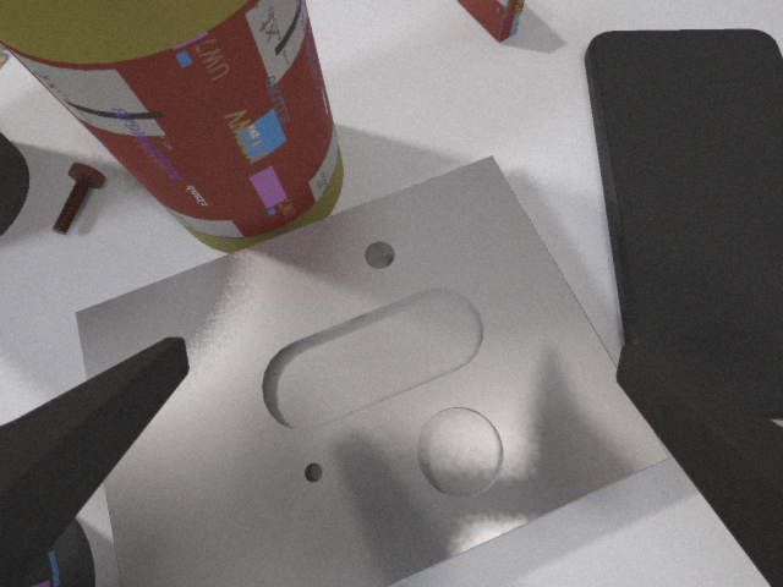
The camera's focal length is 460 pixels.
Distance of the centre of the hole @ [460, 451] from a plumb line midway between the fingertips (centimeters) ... 2.6
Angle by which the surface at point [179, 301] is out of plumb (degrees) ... 90
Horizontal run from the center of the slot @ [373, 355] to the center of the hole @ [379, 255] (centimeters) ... 3.4
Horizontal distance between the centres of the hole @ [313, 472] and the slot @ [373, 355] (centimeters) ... 3.7
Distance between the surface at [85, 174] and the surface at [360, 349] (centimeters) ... 13.0
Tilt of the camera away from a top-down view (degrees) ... 20
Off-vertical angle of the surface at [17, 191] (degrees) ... 7
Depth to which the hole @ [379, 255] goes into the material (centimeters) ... 1.2
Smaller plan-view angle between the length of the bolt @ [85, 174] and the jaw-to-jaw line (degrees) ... 79
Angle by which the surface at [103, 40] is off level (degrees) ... 90
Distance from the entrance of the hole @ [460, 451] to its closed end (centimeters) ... 0.3
